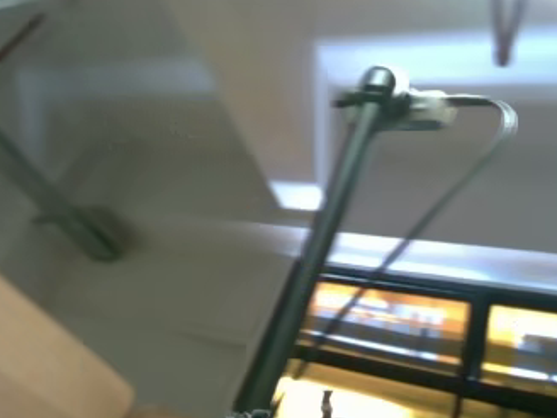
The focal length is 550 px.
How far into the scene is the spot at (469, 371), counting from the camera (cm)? 290.9 centimeters.
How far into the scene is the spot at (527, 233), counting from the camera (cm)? 267.9 centimeters.
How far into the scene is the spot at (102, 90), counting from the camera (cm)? 400.0 centimeters.
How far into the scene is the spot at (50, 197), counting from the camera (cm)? 374.5 centimeters.
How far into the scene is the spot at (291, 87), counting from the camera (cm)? 272.3 centimeters.
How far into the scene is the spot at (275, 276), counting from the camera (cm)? 361.4 centimeters.
